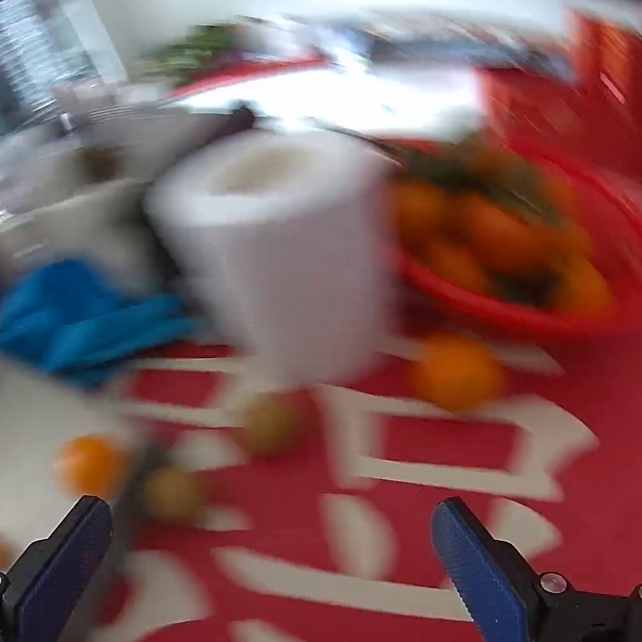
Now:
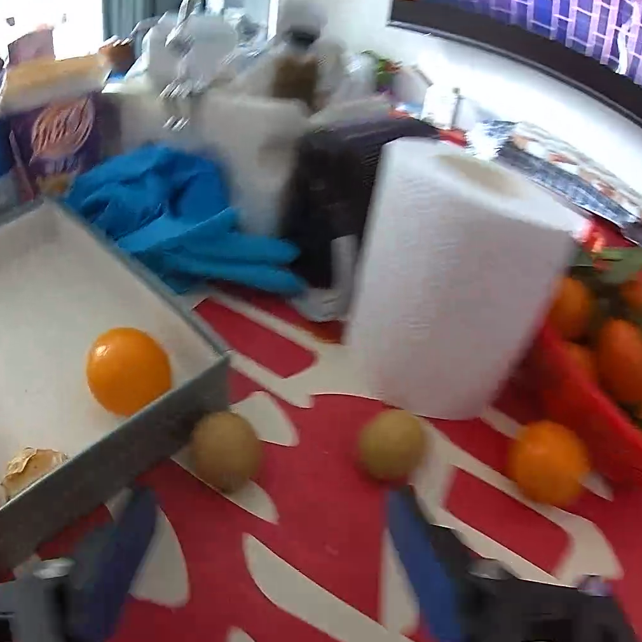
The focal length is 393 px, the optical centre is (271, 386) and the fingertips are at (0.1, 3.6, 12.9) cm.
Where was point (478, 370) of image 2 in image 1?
[347, 320]
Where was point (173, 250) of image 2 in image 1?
[85, 351]
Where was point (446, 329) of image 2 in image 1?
[287, 313]
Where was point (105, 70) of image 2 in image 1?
out of view
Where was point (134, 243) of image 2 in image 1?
[55, 359]
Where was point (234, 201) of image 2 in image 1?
[111, 280]
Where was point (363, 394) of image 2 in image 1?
[268, 387]
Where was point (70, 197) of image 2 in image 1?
out of view
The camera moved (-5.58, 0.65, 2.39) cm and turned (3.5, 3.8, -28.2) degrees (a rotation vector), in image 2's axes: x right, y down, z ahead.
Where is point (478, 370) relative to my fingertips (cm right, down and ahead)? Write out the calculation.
Same point in image 1: (347, 320)
Lens distortion: too large to triangulate
Depth ≈ 14.1 cm
Right of the camera ≈ 8.3 cm
Down from the camera ≈ -0.7 cm
Offset = (right, down, depth) - fingertips = (8.3, -0.7, 14.1) - (0.1, 3.6, 12.9) = (8.2, -4.3, 1.2) cm
Between the fingers? no
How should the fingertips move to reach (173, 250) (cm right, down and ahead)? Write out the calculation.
Same point in image 1: (85, 351)
Lens distortion: too large to triangulate
Depth ≈ 18.3 cm
Right of the camera ≈ -4.9 cm
Down from the camera ≈ -6.8 cm
Offset = (right, down, depth) - fingertips = (-4.9, -6.8, 18.3) - (0.1, 3.6, 12.9) = (-5.0, -10.4, 5.4) cm
Between the fingers? no
